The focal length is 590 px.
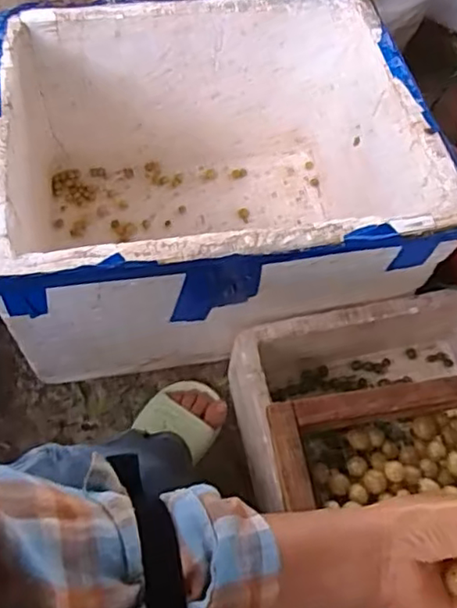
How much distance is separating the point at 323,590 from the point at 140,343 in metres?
0.411

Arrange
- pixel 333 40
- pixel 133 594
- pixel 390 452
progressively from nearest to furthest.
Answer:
pixel 133 594
pixel 390 452
pixel 333 40

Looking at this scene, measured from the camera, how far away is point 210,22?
704 mm

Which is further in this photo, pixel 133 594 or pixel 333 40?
pixel 333 40

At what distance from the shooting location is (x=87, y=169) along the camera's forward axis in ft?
3.074

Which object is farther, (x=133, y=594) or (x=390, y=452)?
(x=390, y=452)

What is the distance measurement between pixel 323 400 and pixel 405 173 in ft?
1.061

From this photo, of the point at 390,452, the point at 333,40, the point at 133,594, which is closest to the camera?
the point at 133,594

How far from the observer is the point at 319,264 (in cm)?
61.7

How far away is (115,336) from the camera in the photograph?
71.0cm

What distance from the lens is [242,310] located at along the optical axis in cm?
69.9

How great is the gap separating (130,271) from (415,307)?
382 mm

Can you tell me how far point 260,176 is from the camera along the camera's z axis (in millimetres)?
973

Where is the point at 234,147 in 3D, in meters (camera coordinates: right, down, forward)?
(0.010, -0.265, 0.960)

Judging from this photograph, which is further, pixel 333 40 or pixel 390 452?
pixel 333 40

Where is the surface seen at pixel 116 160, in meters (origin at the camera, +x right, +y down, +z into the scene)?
(-0.185, -0.238, 0.933)

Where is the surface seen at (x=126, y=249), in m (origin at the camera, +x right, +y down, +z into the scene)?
(-0.096, -0.054, 0.550)

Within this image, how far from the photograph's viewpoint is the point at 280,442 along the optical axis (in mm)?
506

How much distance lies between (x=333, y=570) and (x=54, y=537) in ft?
0.528

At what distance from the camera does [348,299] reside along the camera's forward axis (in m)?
0.745

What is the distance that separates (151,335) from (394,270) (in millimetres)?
290

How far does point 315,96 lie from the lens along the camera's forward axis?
2.846ft

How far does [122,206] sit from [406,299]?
44.7 cm
